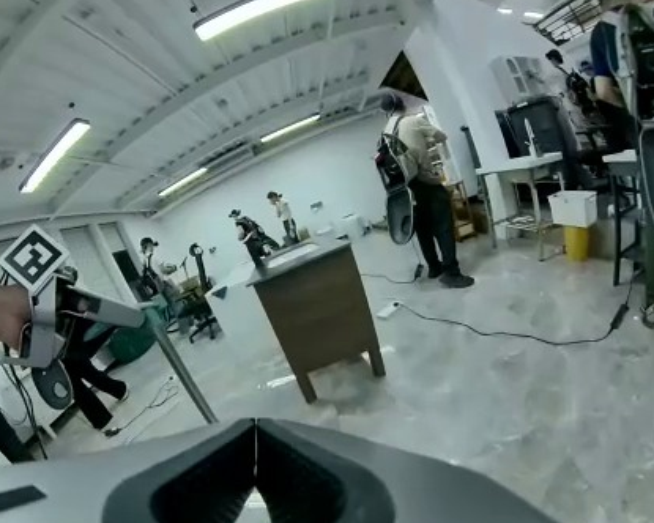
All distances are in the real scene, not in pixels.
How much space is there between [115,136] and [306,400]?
11.448ft

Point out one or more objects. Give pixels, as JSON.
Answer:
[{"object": "rod", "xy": [169, 358]}]

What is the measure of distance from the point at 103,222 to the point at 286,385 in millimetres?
4520

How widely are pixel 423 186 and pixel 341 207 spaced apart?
9.540 ft

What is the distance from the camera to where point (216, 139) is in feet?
11.924

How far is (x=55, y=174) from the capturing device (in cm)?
176.3

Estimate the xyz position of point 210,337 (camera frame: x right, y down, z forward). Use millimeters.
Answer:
(-1362, 895, 2486)

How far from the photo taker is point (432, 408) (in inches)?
36.01

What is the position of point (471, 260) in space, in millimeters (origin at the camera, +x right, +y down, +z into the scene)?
(1373, -41, 2229)

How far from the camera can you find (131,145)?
87.97 inches

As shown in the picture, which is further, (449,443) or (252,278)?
(252,278)

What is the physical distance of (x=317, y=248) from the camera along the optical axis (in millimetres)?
1184

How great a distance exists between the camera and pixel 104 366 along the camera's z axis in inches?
88.74

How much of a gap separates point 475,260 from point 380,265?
3.491 feet

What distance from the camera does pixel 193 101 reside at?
2.221m

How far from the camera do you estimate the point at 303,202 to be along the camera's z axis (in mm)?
4652

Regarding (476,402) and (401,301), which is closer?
(476,402)

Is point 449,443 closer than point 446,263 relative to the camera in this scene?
Yes
